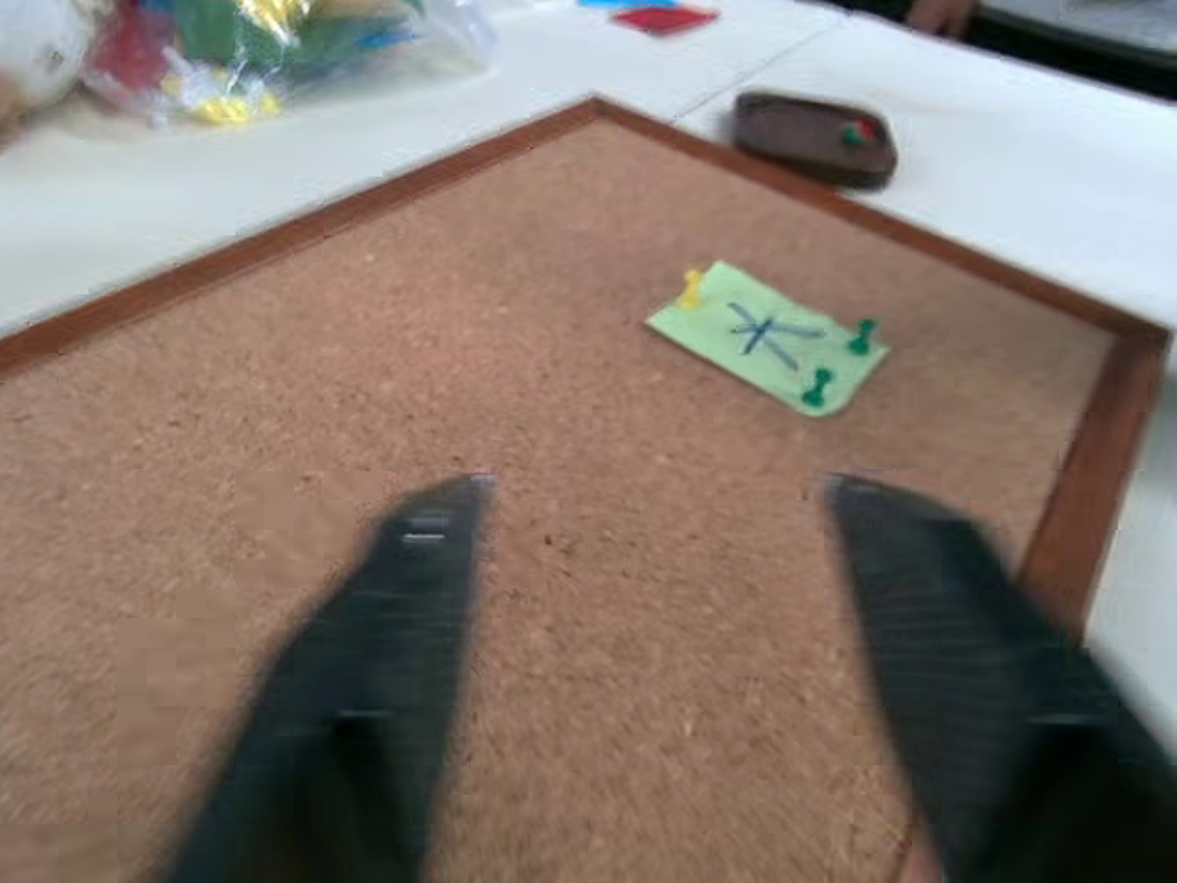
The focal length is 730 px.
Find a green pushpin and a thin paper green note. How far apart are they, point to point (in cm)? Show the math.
Green pushpin: pixel (815, 396), depth ≈ 23.9 cm
Thin paper green note: pixel (786, 348), depth ≈ 25.8 cm
Gap in the image plane ≈ 1.9 cm
Depth gap = 25.8 − 23.9 = 1.9 cm
Straight-line distance = √(gap in the image plane² + depth gap²) = √(1.9² + 1.9²) = 2.7 cm
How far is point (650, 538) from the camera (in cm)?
19.7
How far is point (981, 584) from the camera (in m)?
0.07
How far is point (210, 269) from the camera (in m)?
0.26
